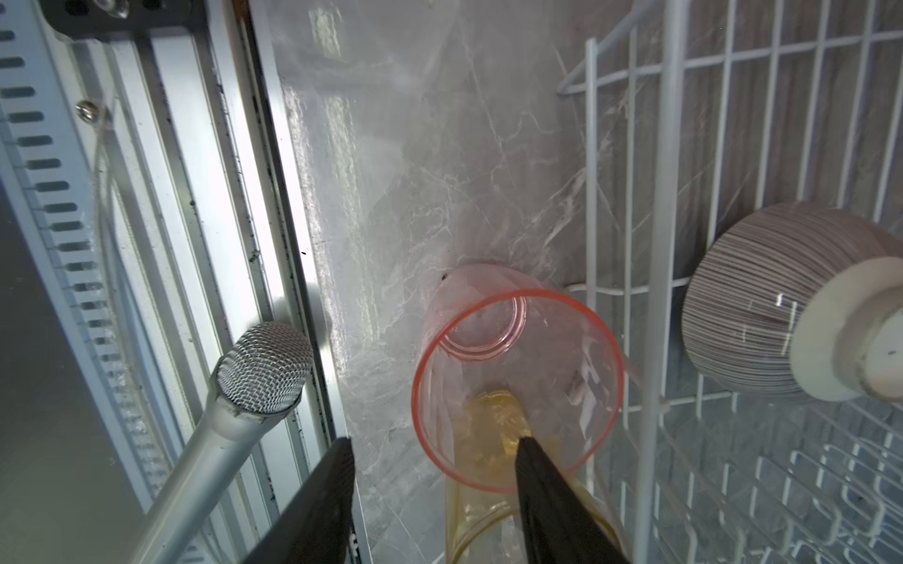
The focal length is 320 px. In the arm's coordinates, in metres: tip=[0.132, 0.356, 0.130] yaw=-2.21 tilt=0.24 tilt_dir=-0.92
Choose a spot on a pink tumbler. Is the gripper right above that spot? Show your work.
Pink tumbler: at (518, 367)
Spot straight below the gripper: (425, 313)
Gap right in the image ~ 0.065 m
Gap up in the image ~ -0.042 m
Image right, in the arm's axes = (cos(yaw), sin(yaw)) = (cos(-2.21), sin(-2.21)) = (-0.597, -0.803)
Image up, in the arm's axes = (-sin(yaw), cos(yaw)) = (0.803, -0.597)
Move = gap right * image right + gap up * image up = 0.065 * (-0.597, -0.803) + (-0.042) * (0.803, -0.597) = (-0.073, -0.027) m
Goal = tip + move = (0.132, 0.356) + (-0.073, -0.027) = (0.059, 0.329) m
Length of the move = sqrt((-0.073)**2 + (-0.027)**2) = 0.078 m
Lined up (within 0.02 m)? 0.078 >= 0.02, so no
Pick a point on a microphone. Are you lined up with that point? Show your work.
Microphone: at (258, 379)
Spot straight below the gripper: (425, 313)
Gap right in the image ~ -0.088 m
Gap up in the image ~ -0.018 m
Image right, in the arm's axes = (cos(yaw), sin(yaw)) = (cos(-2.21), sin(-2.21)) = (-0.597, -0.803)
Image up, in the arm's axes = (-sin(yaw), cos(yaw)) = (0.803, -0.597)
Move = gap right * image right + gap up * image up = -0.088 * (-0.597, -0.803) + (-0.018) * (0.803, -0.597) = (0.038, 0.081) m
Goal = tip + move = (0.132, 0.356) + (0.038, 0.081) = (0.170, 0.437) m
Length of the move = sqrt(0.038**2 + 0.081**2) = 0.089 m
Lined up (within 0.02 m)? 0.089 >= 0.02, so no
